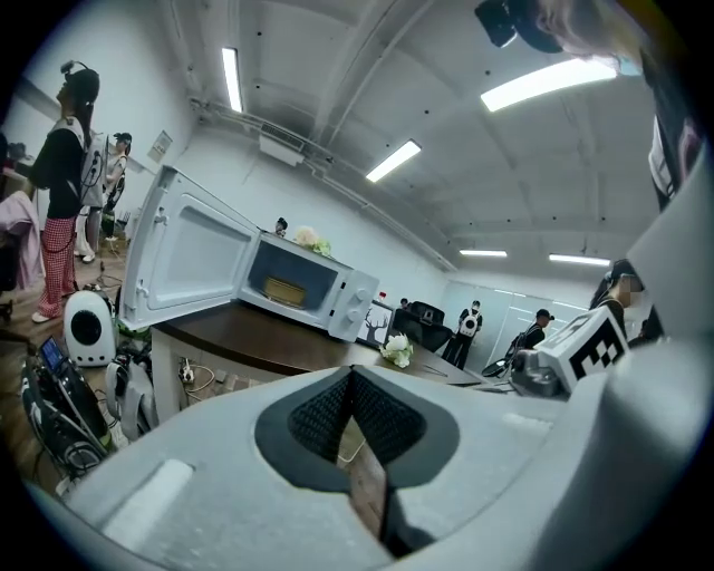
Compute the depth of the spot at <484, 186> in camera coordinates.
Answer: about 8 ft
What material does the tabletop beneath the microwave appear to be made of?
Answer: The tabletop appears to be made of dark wood or a wood-look laminate.
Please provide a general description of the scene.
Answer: The photo is a wide-angle view of an indoor workspace with white walls and bright ceiling lights, seen from behind a gripper. A white microwave with its door open stands on a dark tabletop, with white flowers nearby. Several people, some wearing head-mounted equipment or backpacks, are standing or working around the room.
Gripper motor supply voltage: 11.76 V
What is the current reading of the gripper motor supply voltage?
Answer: The gripper motor supply voltage is 11.76 V.
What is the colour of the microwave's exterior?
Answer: White.
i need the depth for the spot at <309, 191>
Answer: about 11 ft
